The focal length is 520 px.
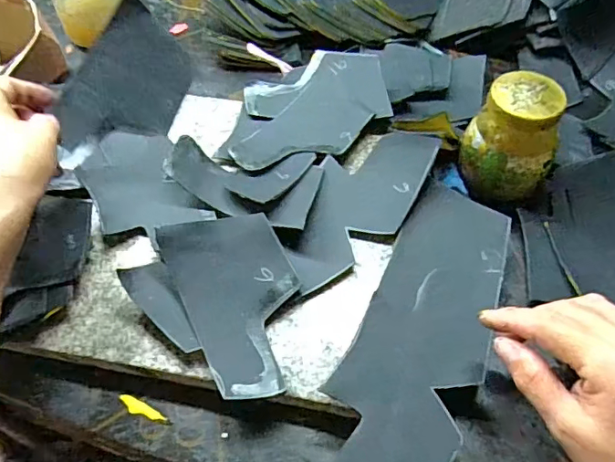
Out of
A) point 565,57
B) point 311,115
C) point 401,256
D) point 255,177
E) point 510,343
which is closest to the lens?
point 510,343

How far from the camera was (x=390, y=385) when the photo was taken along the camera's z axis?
32.4 cm

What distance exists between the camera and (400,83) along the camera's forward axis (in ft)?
1.680

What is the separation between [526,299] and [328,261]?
148 millimetres

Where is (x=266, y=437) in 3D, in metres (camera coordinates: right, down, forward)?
(-0.026, 0.134, 0.334)

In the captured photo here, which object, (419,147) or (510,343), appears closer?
(510,343)

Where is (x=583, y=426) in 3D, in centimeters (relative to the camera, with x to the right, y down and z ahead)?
(13.8, 9.8, 25.9)

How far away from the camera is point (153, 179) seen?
0.431 metres

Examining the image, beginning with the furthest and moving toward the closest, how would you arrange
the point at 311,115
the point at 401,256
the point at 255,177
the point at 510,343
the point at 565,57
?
1. the point at 565,57
2. the point at 311,115
3. the point at 255,177
4. the point at 401,256
5. the point at 510,343

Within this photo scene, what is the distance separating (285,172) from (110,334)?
182 mm

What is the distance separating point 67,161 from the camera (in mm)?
380

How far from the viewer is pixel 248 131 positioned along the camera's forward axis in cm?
46.5

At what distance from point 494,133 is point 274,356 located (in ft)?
0.780

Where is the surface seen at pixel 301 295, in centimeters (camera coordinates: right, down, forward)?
(-0.4, 4.5, 36.5)

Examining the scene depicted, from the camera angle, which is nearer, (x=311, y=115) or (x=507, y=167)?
(x=507, y=167)

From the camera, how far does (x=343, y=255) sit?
1.266ft

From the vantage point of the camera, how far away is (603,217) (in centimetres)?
41.8

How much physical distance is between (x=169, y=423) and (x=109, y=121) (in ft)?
0.769

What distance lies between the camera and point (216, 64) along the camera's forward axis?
22.56 inches

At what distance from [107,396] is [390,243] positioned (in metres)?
0.227

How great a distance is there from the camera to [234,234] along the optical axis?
36.8 cm

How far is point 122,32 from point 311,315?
266 millimetres

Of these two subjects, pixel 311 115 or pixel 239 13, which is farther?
pixel 239 13
